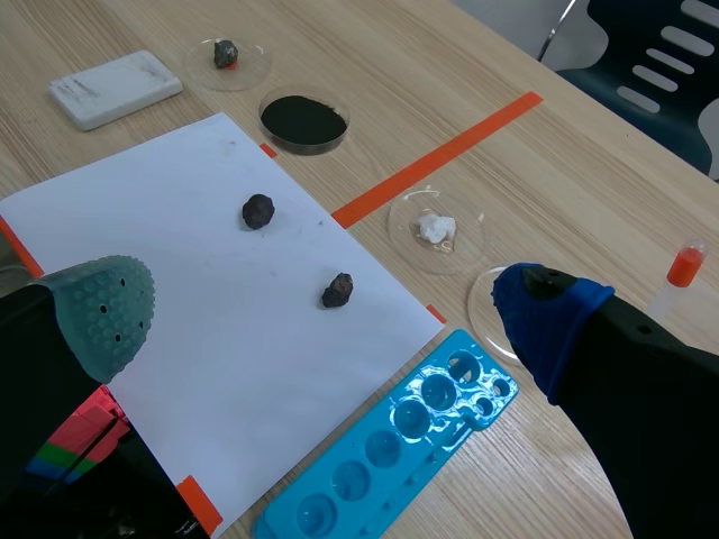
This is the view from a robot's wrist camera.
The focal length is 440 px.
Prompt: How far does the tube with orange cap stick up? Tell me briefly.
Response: Its top is 14.7 centimetres up.

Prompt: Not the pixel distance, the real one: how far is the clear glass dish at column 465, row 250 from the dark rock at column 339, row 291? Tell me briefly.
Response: About 12.8 centimetres, straight-line.

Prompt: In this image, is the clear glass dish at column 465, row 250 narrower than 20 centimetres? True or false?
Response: True

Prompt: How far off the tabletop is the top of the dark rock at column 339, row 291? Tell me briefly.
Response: It reaches 2.0 centimetres.

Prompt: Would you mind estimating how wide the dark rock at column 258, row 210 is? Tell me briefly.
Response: It's about 2.8 centimetres across.

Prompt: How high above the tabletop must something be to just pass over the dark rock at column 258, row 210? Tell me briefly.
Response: It reaches 2.0 centimetres.

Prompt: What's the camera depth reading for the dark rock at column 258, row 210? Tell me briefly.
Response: About 35.6 centimetres.

